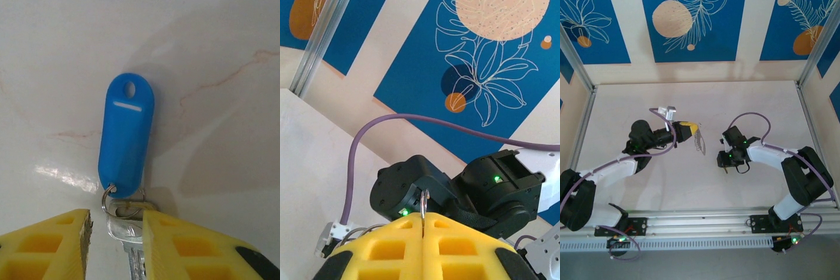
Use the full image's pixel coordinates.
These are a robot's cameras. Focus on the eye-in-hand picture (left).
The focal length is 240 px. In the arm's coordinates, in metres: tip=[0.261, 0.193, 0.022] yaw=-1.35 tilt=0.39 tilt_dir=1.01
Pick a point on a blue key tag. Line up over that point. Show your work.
Blue key tag: at (126, 137)
Spot straight below the gripper: (121, 211)
Gap right in the picture ≈ 0.004 m
Gap up in the picture ≈ 0.035 m
Picture right, in the arm's axes = (cos(yaw), sin(yaw)) = (cos(-1.35), sin(-1.35)) = (0.219, -0.976)
Picture up, in the arm's axes = (-sin(yaw), cos(yaw)) = (0.976, 0.219)
Move = gap right * picture right + gap up * picture up = 0.004 * (0.219, -0.976) + 0.035 * (0.976, 0.219) = (0.035, 0.004) m
Target = tip + move = (0.261, 0.193) + (0.035, 0.004) = (0.296, 0.197) m
Distance to move = sqrt(0.035^2 + 0.004^2) = 0.035 m
Lined up before moving (within 0.02 m)? 0.035 >= 0.02, so no
